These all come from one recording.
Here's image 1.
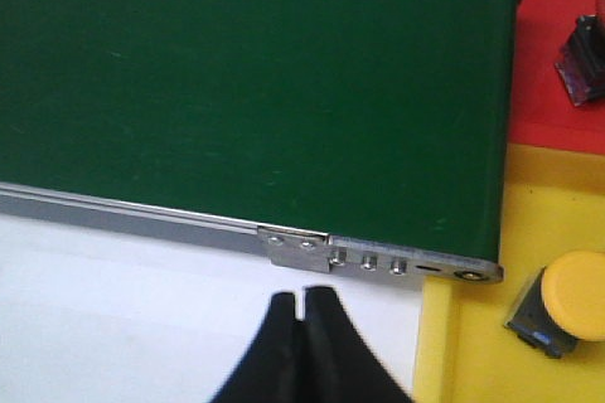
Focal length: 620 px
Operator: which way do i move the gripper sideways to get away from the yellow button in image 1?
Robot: Left.
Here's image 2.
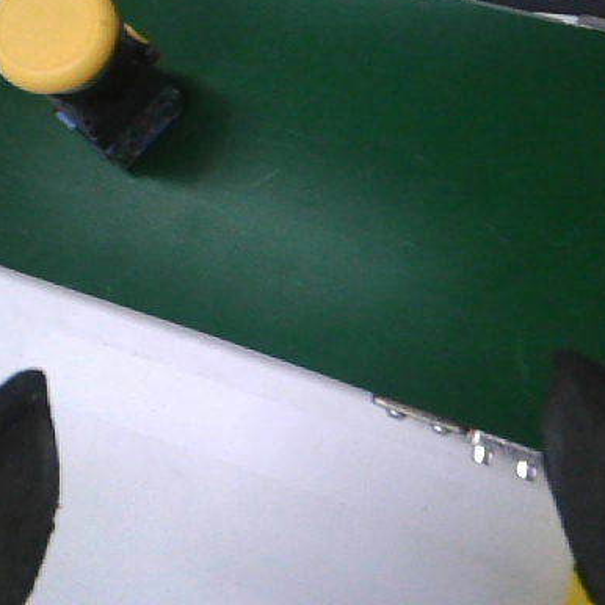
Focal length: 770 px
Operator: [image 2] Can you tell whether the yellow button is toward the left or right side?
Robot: Left.
